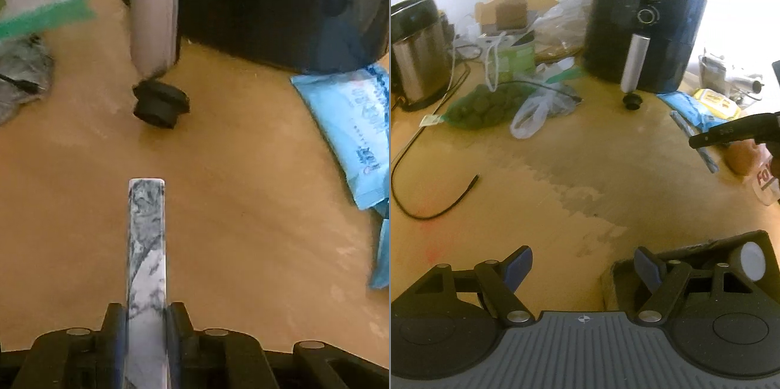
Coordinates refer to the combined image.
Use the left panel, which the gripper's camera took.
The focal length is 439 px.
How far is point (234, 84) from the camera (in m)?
0.31
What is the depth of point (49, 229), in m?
0.26
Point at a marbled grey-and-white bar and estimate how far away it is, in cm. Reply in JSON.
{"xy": [146, 270], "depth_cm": 13.8}
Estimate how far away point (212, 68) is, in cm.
32.6
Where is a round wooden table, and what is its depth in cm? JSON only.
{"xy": [5, 223], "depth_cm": 27.1}
